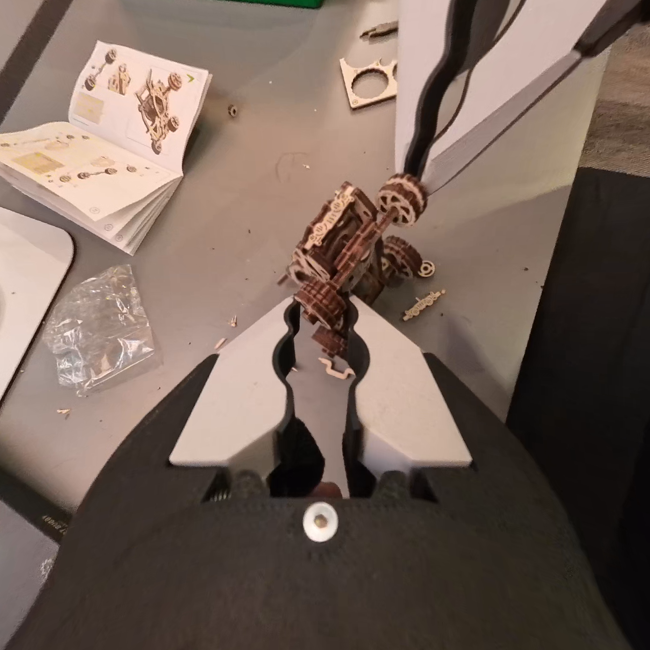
nearest to cam (pixel (263, 166)|pixel (616, 244)): pixel (616, 244)
camera depth of pixel (51, 31) (cm): 33.4
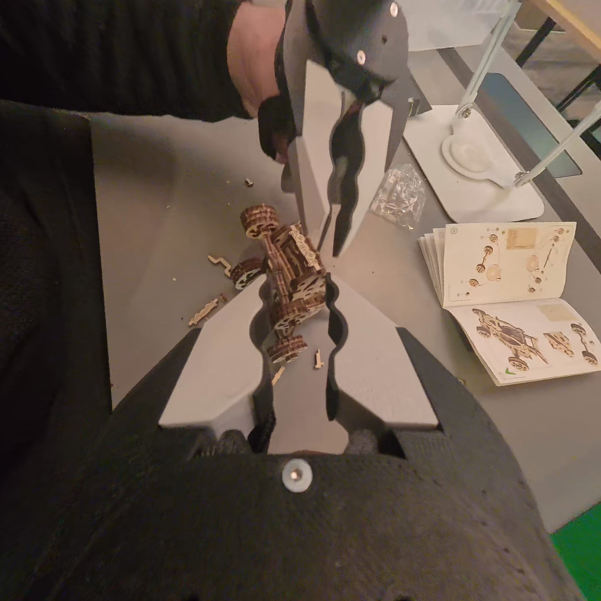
nearest to cam (pixel (490, 250)|pixel (441, 9)): pixel (490, 250)
camera depth of pixel (534, 511) (cm): 4.8
